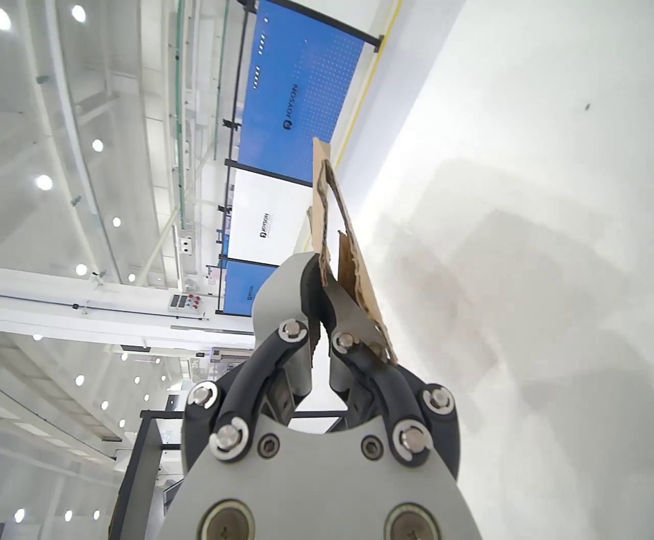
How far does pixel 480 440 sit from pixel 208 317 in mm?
4159

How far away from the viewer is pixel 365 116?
197.9 centimetres

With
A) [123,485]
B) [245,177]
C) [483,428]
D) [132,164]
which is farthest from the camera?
[132,164]

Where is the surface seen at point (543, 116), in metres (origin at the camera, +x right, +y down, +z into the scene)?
(0.135, -0.096, 0.135)

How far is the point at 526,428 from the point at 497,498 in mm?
48

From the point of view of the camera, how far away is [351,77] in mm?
2028

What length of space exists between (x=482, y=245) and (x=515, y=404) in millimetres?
101

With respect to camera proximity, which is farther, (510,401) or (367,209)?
(367,209)

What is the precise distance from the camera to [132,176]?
5.001 meters

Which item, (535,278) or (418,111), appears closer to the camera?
(535,278)

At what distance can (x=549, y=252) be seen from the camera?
0.418 feet

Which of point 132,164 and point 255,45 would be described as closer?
point 255,45

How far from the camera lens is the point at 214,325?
3.797 meters

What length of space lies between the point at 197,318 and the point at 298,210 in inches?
91.26

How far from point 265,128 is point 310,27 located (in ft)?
2.788

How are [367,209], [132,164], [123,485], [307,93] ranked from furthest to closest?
[132,164] > [307,93] > [123,485] > [367,209]

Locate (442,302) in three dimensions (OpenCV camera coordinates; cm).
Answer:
(9.9, 2.1, 19.4)

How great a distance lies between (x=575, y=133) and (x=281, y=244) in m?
3.222

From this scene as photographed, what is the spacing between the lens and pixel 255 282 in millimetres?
3645

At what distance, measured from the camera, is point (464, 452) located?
0.156 m

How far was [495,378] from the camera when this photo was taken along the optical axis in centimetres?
14.6

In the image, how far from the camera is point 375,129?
176.3 cm

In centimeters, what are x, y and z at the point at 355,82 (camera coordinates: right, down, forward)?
(32.3, -169.1, 206.3)
